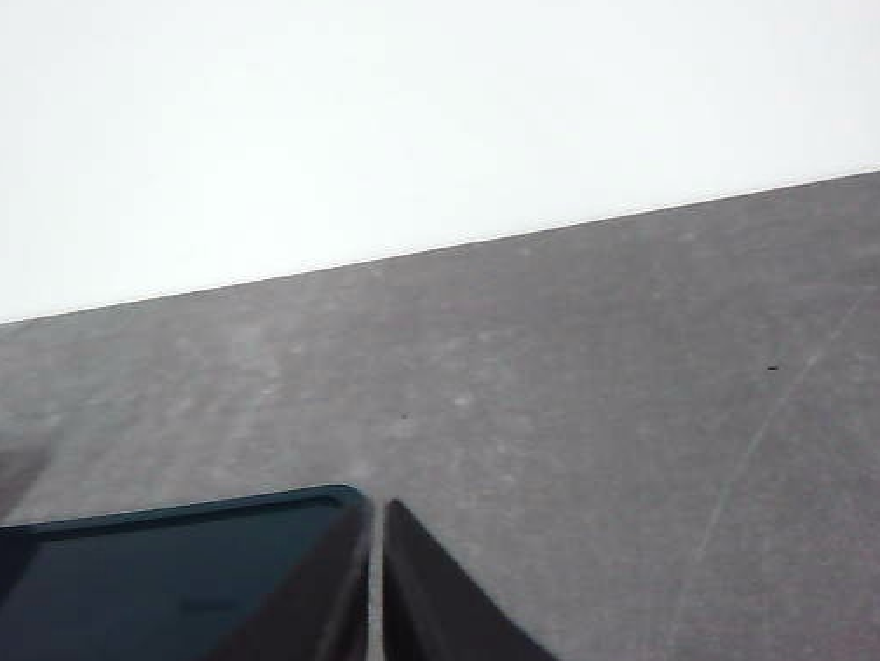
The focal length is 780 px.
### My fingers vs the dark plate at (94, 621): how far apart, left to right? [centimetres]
left 14.2

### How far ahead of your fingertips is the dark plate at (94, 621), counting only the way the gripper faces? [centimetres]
22.2

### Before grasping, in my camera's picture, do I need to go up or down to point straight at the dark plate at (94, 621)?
down

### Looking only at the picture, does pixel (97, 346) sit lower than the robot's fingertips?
no

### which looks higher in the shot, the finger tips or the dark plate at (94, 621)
the finger tips

